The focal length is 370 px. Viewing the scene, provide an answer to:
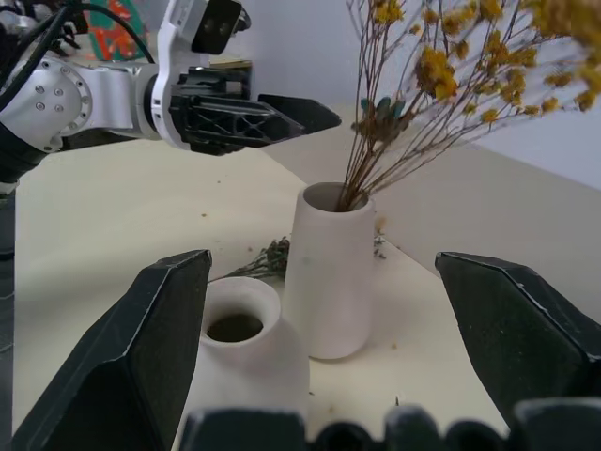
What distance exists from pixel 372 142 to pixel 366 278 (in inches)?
4.52

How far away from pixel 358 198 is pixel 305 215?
0.045m

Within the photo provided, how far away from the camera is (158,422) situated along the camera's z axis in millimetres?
64

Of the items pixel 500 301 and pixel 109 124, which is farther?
pixel 109 124

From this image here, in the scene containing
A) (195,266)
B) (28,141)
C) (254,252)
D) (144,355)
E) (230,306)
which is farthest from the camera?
(254,252)

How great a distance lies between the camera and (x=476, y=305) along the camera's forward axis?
0.083 meters

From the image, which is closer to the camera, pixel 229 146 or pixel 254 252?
pixel 229 146

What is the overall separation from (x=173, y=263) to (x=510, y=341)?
0.232 ft

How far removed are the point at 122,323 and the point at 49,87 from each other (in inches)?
10.08

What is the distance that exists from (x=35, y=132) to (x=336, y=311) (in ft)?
0.839

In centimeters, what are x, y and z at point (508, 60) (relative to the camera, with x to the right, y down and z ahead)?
(11.6, -9.0, 20.2)

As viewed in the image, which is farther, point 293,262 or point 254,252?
point 254,252

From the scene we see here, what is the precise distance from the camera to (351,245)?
272 millimetres

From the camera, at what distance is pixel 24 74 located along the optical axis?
0.228 m

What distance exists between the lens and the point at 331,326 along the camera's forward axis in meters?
0.300

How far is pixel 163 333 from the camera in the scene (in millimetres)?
68

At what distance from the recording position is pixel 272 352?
0.181 meters

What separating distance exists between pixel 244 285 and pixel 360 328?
14.7cm

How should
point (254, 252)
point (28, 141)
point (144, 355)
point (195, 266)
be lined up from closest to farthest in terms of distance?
point (144, 355), point (195, 266), point (28, 141), point (254, 252)

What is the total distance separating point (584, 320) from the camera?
6.2 centimetres

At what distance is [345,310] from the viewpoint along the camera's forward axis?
29.6 centimetres

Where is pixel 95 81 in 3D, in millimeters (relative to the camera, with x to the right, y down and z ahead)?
(-143, -102, 260)

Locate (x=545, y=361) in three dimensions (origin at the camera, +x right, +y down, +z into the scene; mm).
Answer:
(43, 24, 63)
